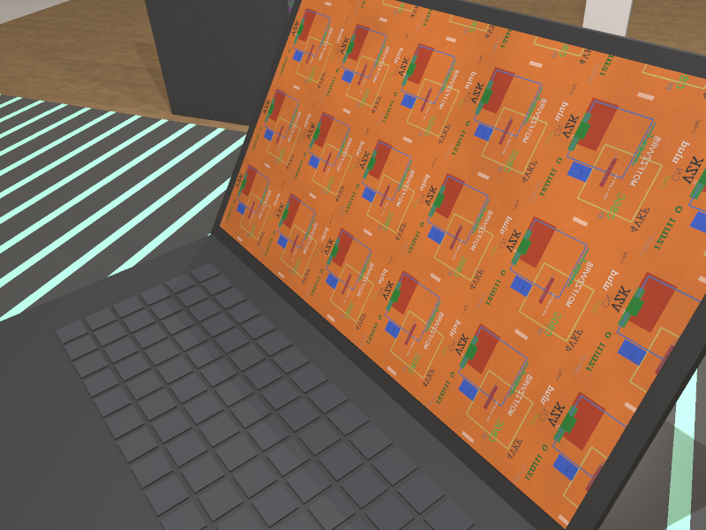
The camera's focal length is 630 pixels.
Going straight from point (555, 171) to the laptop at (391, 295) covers 4 inches.
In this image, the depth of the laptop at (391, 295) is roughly 14 inches.
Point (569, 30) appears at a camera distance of 11 inches.
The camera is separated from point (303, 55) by 17 inches.
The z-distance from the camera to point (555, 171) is 11 inches.
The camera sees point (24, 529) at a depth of 11 inches.
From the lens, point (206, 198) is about 22 inches away.
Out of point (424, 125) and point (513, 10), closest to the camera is point (424, 125).
